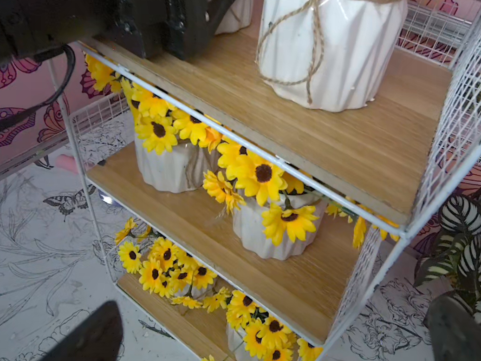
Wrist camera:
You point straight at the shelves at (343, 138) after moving 3.9 centimeters to the right and 0.6 centimeters up.
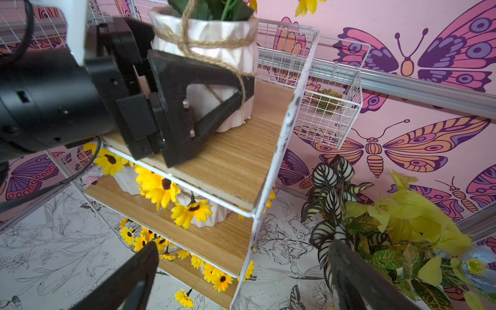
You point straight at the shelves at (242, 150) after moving 0.3 centimeters to the left and 2.2 centimeters up.
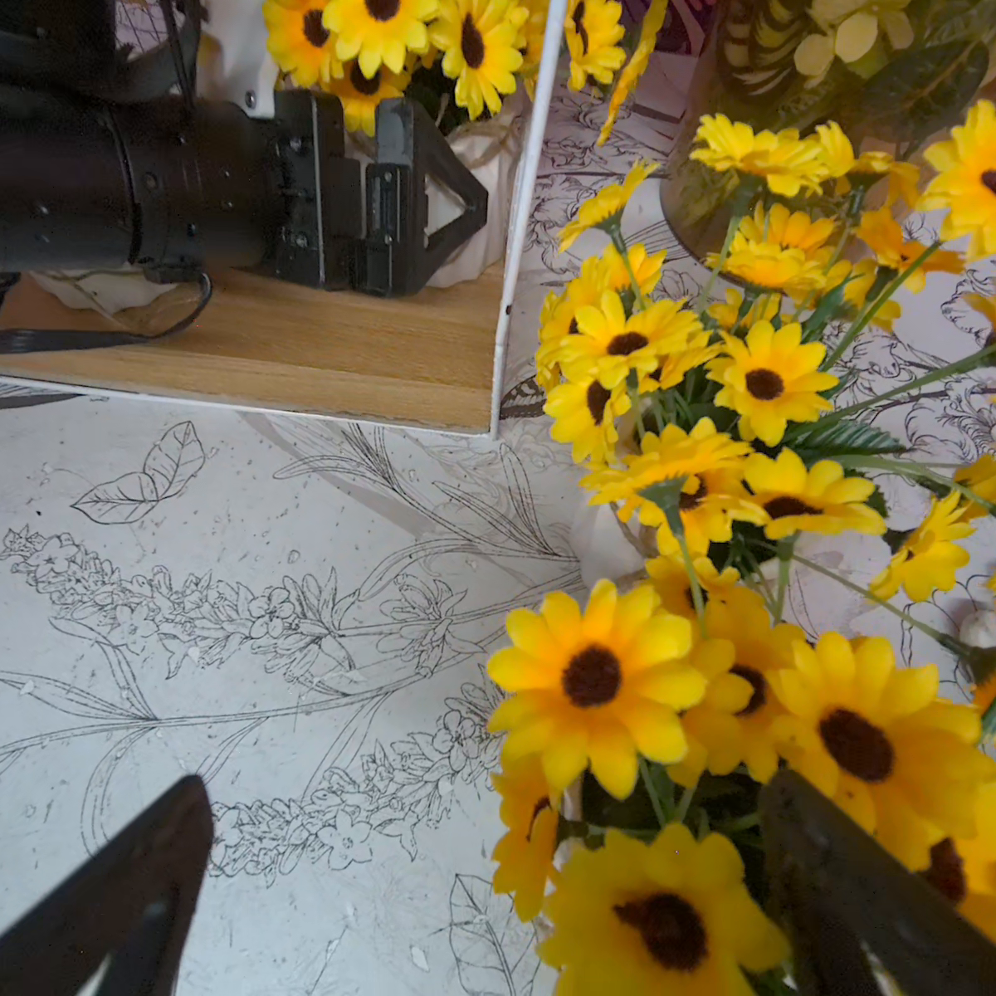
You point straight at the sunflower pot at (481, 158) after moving 0.6 centimeters to the left and 10.0 centimeters up.
